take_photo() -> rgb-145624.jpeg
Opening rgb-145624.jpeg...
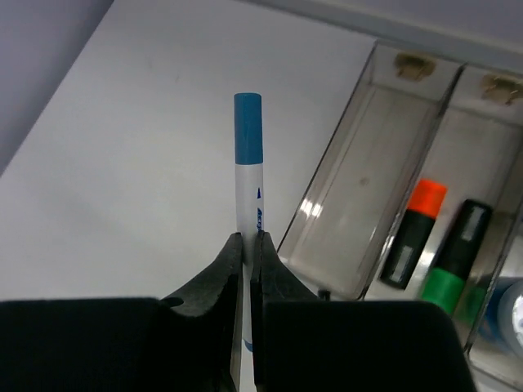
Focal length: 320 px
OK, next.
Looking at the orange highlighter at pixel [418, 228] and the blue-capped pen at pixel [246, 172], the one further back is the orange highlighter.
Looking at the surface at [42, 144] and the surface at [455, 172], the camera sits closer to the surface at [455, 172].
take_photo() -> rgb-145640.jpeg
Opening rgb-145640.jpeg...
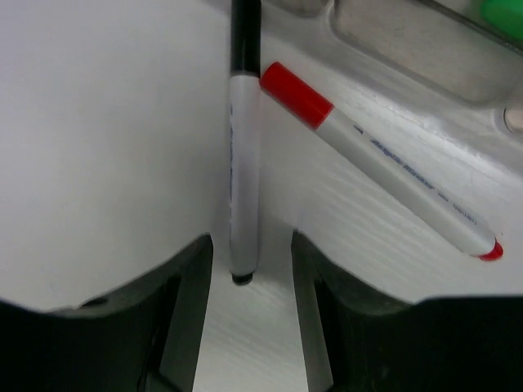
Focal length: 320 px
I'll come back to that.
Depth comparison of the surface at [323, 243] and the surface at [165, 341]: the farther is the surface at [323, 243].
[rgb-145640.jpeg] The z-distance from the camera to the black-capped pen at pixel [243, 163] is 14.2 cm.
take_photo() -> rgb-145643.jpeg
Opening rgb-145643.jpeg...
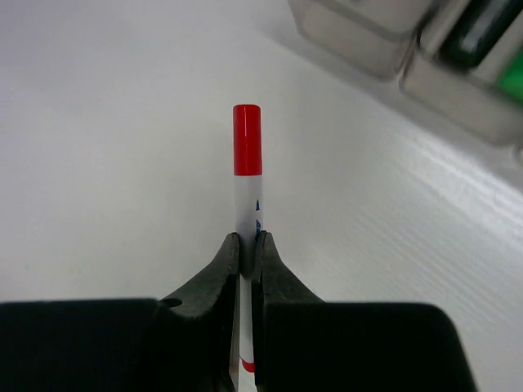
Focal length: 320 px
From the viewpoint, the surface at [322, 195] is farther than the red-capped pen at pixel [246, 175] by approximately 7.1 cm.
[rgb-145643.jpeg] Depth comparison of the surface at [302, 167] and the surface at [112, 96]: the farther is the surface at [112, 96].
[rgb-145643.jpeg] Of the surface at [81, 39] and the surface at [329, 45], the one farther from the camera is the surface at [81, 39].
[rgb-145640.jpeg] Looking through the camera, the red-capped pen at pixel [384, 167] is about 13.5 cm away.
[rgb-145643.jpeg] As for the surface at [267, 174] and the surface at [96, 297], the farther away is the surface at [96, 297].
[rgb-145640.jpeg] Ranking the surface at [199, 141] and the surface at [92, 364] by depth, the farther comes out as the surface at [199, 141].
